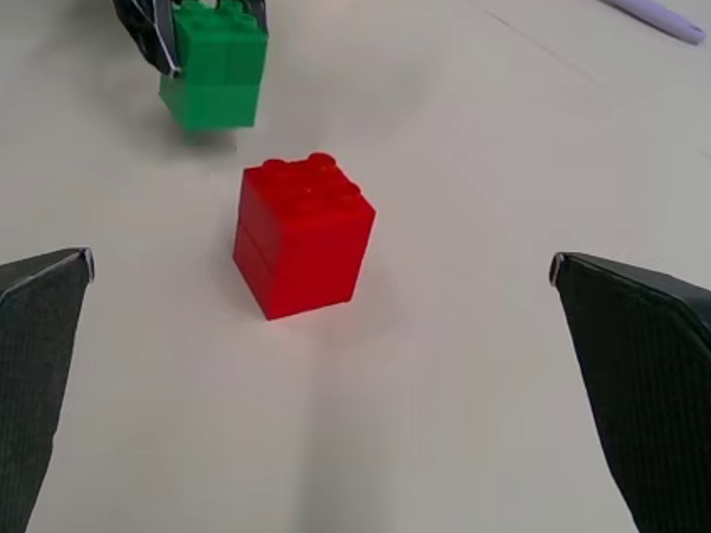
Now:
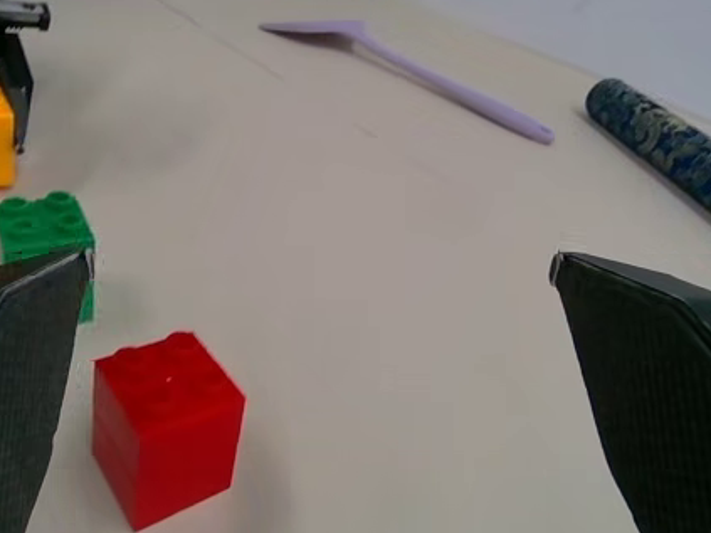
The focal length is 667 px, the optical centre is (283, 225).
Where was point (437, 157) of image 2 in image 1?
[573, 47]
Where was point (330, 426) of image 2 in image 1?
[446, 263]
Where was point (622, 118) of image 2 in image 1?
out of view
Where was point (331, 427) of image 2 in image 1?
[447, 264]
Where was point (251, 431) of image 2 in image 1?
[372, 258]
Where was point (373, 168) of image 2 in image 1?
[505, 53]
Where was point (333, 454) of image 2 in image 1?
[447, 286]
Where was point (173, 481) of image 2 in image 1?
[305, 279]
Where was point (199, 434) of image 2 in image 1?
[331, 238]
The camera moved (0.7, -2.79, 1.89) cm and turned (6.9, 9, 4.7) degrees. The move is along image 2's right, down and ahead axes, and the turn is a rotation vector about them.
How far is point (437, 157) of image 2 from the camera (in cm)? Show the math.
Match in image 1: (573, 47)
Lens distortion: small
Without the rotation = (573, 47) rotated by (-6.9, -9, -4.7) degrees = (439, 120)
Disparity in y = 120 − 157 = -37 px
Pixels from centre = 120 − 225 = -105 px
Depth = (focal length × move down − pixels from centre × move ahead) ÷ disparity = (667 × (-2.79) − (-105) × 1.89) ÷ (-37) = (-1860.93 − (-198.45)) ÷ (-37) = -1662.48 ÷ (-37) = 44.9 cm
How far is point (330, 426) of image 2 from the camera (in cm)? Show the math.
Match in image 1: (446, 263)
Lens distortion: small
Without the rotation = (446, 263) rotated by (-6.9, -9, -4.7) degrees = (345, 333)
Disparity in y = 333 − 426 = -93 px
Pixels from centre = 333 − 225 = 108 px
Depth = (focal length × move down − pixels from centre × move ahead) ÷ disparity = (667 × (-2.79) − 108 × 1.89) ÷ (-93) = (-1860.93 − 204.12) ÷ (-93) = -2065.05 ÷ (-93) = 22.2 cm
